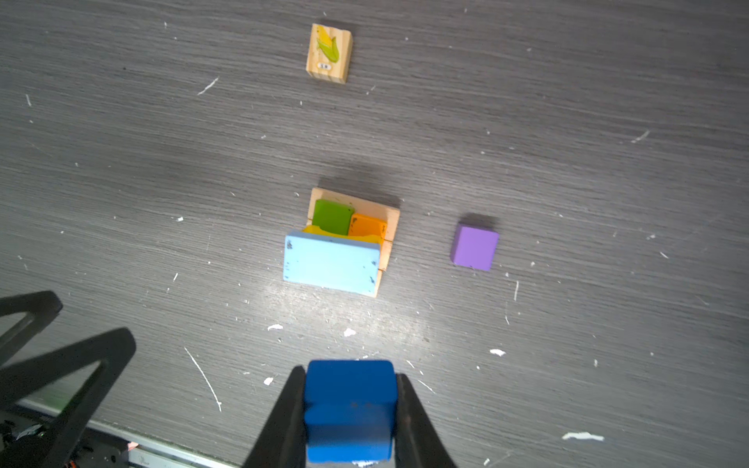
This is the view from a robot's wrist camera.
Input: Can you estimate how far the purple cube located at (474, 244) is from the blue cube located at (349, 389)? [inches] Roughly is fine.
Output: The distance is about 7 in.
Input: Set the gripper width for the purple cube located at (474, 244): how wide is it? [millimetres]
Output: 32 mm, roughly.
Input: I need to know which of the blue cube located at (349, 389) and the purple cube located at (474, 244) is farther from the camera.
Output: The purple cube is further.
